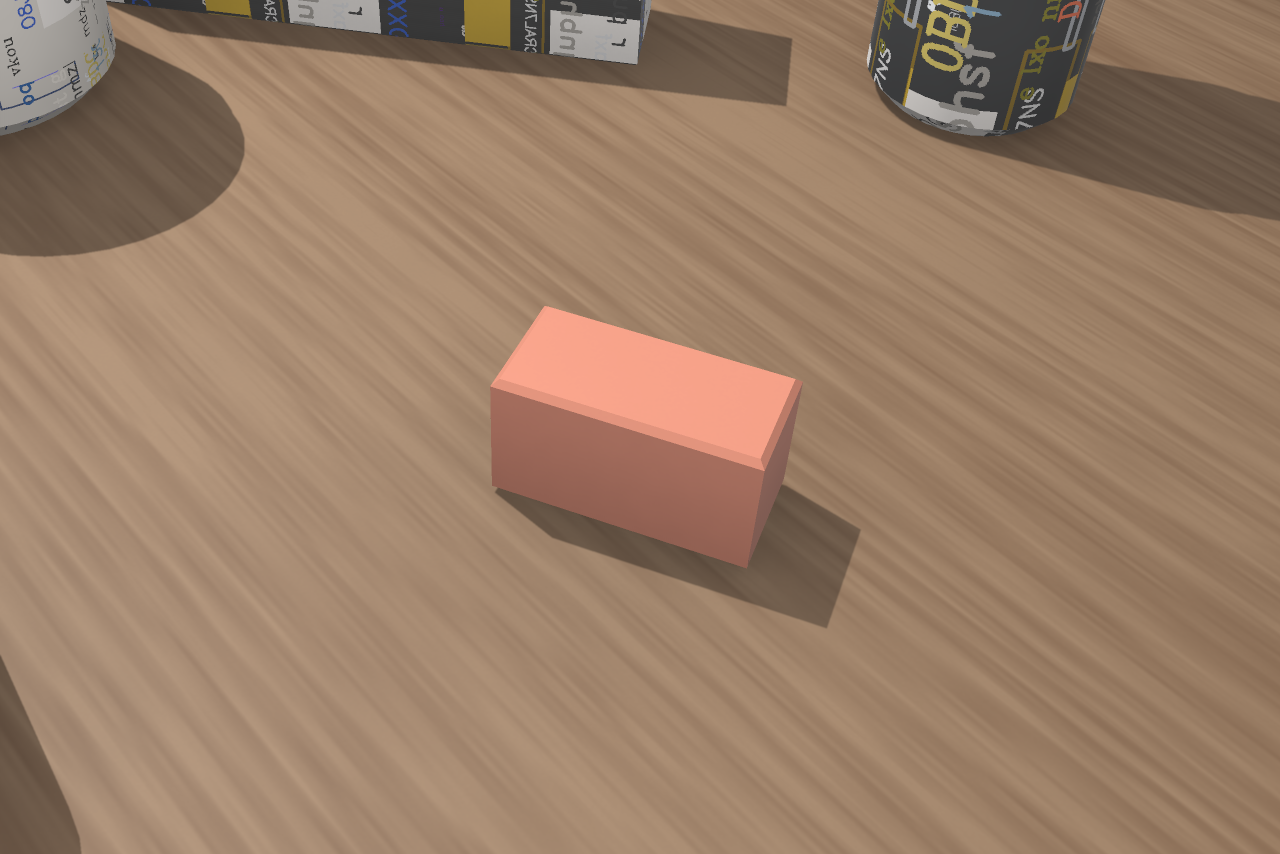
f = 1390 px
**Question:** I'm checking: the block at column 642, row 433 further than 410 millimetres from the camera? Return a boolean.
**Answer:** false

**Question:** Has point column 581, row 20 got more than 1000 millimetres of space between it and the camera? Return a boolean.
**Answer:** false

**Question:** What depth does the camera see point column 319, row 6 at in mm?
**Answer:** Somewhere near 415 millimetres.

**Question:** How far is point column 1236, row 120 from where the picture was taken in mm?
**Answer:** Looks like 416 millimetres.

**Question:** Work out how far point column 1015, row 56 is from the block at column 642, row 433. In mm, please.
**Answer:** Looks like 181 millimetres.

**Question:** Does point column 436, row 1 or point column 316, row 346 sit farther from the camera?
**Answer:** Probably point column 436, row 1.

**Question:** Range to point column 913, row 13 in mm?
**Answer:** It's 381 millimetres away.

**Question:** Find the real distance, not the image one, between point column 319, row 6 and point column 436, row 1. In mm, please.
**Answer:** The distance is about 36 millimetres.

